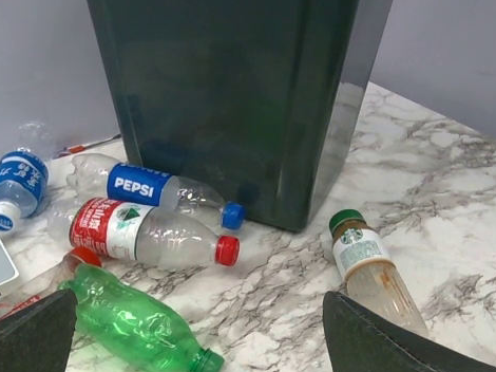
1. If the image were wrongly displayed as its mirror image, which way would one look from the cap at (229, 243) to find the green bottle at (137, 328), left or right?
right
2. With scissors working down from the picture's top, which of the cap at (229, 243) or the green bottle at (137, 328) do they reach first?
the cap
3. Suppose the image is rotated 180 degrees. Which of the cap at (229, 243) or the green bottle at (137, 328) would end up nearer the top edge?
the green bottle
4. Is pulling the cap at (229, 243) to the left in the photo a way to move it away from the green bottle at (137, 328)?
no
